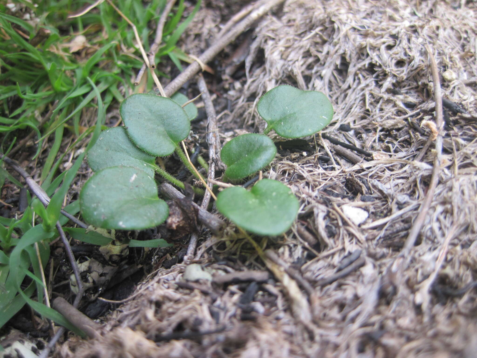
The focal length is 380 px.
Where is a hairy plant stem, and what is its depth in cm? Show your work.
Location: (174, 180)
Endpoints: (152, 166), (202, 194)
Size in pixels = sqrt((202 - 152)**2 + (194 - 166)**2) = 57 px
Actual size ~ 1.8 cm
Distance from the camera = focal length * actual size / size in pixels = 380 * 1.8 / 57 = 12.0 cm
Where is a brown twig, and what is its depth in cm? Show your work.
Location: (435, 168)
Endpoints: (403, 267), (430, 49)
Size in pixels = sqrt((430 - 403)**2 + (267 - 49)**2) = 220 px
Actual size ~ 5.4 cm
Distance from the camera = focal length * actual size / size in pixels = 380 * 5.4 / 220 = 9.3 cm
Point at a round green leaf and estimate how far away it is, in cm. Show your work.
Location: (122, 200)
Endpoints: (80, 194), (168, 207)
Size in pixels = sqrt((168 - 80)**2 + (207 - 194)**2) = 89 px
Actual size ~ 2.2 cm
Distance from the camera = focal length * actual size / size in pixels = 380 * 2.2 / 89 = 9.4 cm
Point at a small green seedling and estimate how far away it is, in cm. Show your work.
Location: (163, 135)
Endpoints: (85, 184), (328, 123)
Size in pixels = sqrt((328 - 85)**2 + (184 - 123)**2) = 251 px
Actual size ~ 7.0 cm
Distance from the camera = focal length * actual size / size in pixels = 380 * 7.0 / 251 = 10.6 cm
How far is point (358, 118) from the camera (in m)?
0.12
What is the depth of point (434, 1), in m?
0.15
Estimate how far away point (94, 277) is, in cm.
10.9
